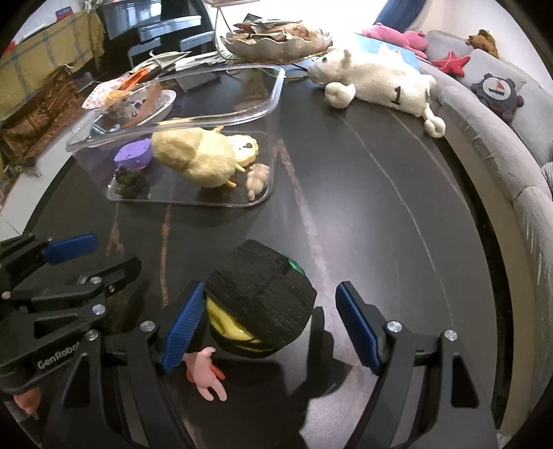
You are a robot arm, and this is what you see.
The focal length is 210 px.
range to the point at x=261, y=315: 8.7 cm.
3D dist the black-capped yellow toy at pixel x=259, y=304 to the worktop at pixel x=380, y=207: 16.3 cm.
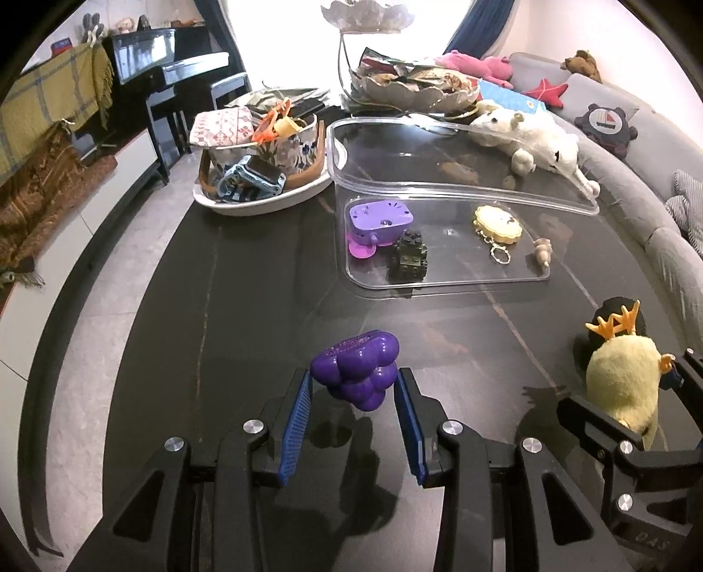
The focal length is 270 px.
range to the purple grape-shaped toy at pixel x=356, y=368: 9.8 cm.
3D dist the point at x=369, y=374 to the purple grape-shaped toy at pixel x=356, y=368: 0.8 cm.
